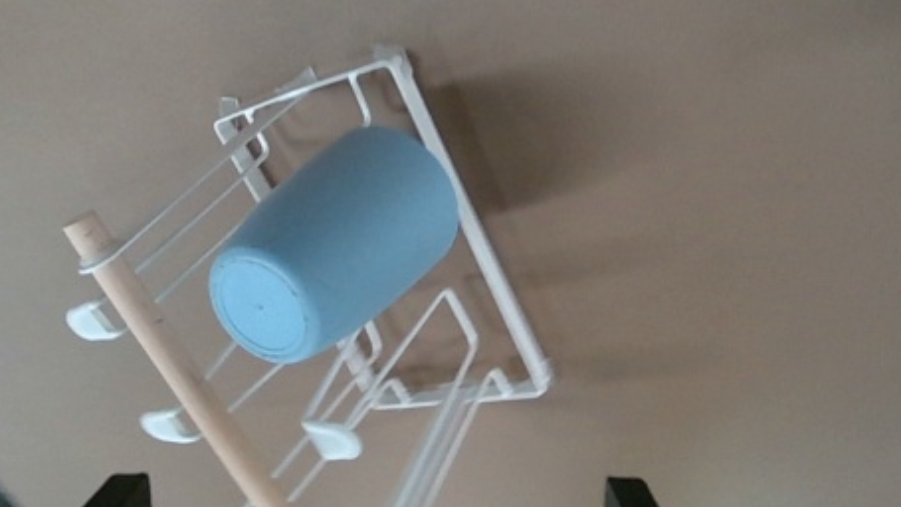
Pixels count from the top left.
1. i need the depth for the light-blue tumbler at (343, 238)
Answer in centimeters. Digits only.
29.9
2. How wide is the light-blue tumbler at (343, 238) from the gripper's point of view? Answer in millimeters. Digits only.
66
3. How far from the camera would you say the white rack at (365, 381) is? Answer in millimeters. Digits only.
540
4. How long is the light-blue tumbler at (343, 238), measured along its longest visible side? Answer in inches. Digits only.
4.5
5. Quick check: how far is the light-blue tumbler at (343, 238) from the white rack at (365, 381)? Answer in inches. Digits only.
10.3
